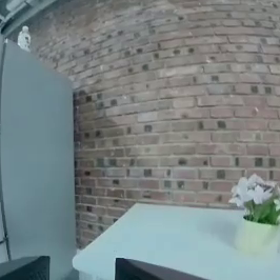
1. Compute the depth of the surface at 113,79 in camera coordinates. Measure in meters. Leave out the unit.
0.948
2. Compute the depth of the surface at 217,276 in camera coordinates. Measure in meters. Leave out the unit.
0.244
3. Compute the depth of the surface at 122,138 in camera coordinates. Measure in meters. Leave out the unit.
0.890
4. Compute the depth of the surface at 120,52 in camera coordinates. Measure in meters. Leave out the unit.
0.962
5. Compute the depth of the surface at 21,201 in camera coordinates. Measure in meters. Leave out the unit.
0.448
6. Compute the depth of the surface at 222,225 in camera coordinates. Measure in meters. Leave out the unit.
0.522
